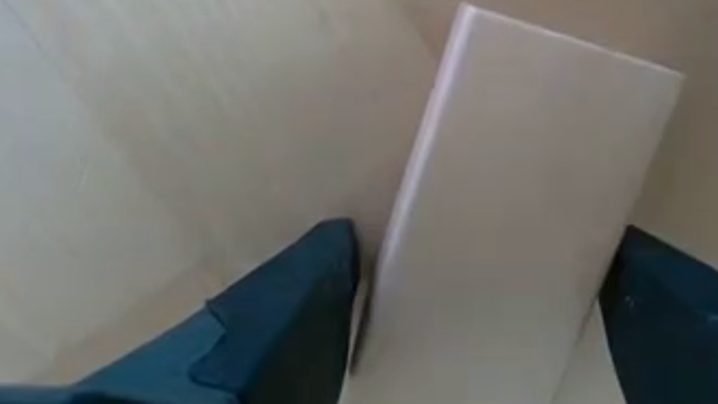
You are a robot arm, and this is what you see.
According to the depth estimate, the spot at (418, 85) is 10.5cm from the camera.
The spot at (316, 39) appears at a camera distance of 10.3cm.
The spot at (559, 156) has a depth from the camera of 9.2cm.
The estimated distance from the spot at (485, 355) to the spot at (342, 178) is 3.4cm.
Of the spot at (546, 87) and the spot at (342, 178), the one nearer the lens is the spot at (546, 87).
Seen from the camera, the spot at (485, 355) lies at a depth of 10.2cm.
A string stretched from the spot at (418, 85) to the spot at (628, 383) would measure 5.1cm.
